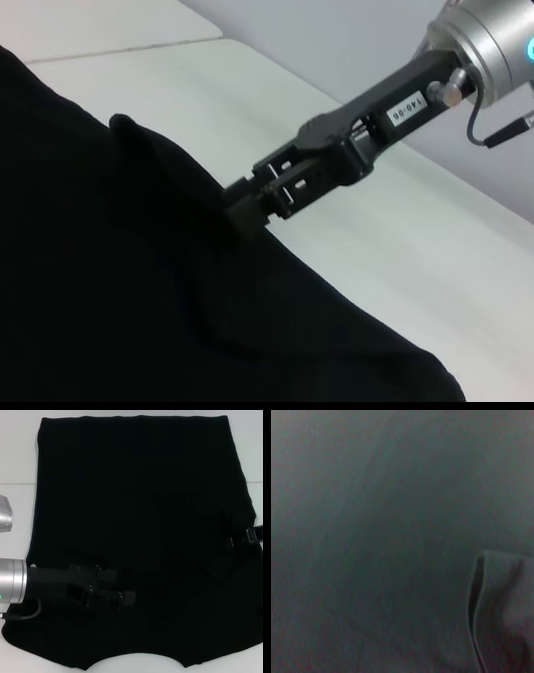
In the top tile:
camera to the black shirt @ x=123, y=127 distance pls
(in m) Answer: 0.463 metres
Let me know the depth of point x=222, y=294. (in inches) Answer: 16.1 inches
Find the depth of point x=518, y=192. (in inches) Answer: 32.2 inches
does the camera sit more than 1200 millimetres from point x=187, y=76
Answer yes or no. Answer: no
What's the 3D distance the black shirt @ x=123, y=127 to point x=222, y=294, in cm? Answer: 12.9 centimetres
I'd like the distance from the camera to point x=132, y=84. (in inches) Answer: 24.0 inches
